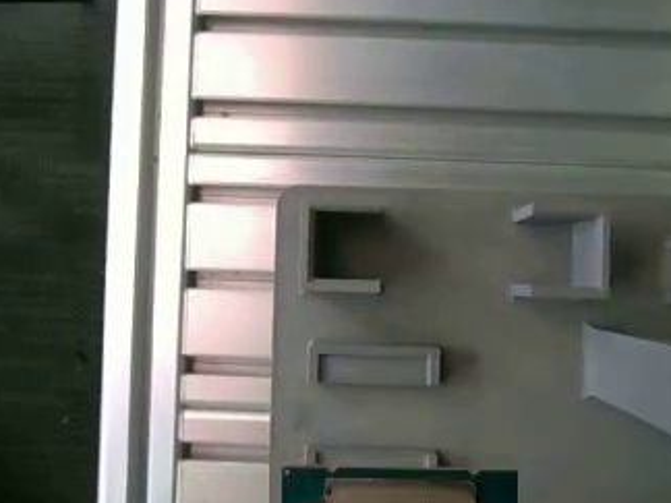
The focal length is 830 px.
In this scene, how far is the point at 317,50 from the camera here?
0.385 metres

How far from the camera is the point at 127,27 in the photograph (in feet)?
1.271

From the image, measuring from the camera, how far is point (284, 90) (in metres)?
0.385

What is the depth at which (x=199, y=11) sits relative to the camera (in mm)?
388

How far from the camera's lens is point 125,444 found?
38.2cm

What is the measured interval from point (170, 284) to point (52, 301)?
3.054 feet

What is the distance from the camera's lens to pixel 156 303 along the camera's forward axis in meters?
0.385

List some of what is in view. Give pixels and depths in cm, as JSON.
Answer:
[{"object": "grey fixture plate", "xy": [518, 357], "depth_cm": 37.3}]

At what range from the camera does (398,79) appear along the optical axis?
38.4 cm

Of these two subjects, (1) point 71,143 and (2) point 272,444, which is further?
(1) point 71,143

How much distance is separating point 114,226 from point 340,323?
0.115m

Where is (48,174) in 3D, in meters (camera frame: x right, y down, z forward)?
(-0.436, -0.116, 1.257)

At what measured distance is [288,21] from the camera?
1.273 ft

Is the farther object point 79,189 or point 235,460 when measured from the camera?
point 79,189

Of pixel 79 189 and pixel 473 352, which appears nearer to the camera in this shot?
pixel 473 352

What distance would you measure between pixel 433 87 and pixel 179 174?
0.125 meters

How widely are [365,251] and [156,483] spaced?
0.146 meters

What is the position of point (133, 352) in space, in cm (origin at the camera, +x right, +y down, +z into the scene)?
(-9.4, 4.7, 38.4)
